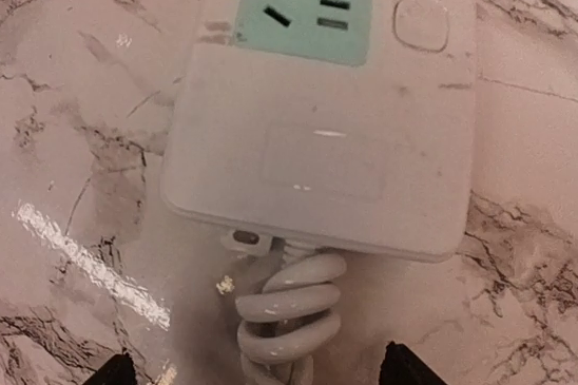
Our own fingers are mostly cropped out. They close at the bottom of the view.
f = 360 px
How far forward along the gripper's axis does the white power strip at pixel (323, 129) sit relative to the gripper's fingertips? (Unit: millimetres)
19 mm
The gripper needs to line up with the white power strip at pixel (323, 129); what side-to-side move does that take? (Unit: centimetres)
Right: 1.6 cm
